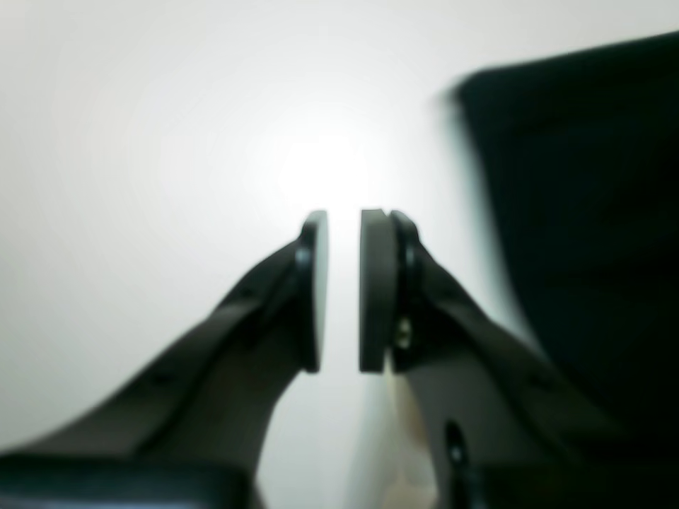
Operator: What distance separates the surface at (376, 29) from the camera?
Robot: 0.204m
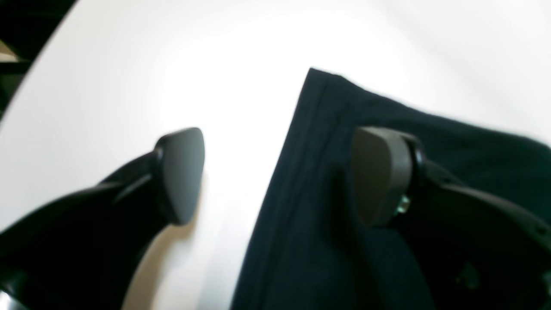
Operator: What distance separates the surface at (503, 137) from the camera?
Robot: 0.164m
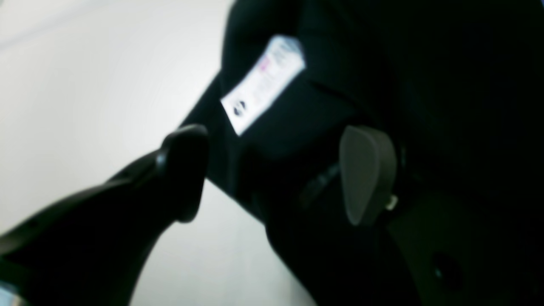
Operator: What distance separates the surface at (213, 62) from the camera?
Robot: 0.187m
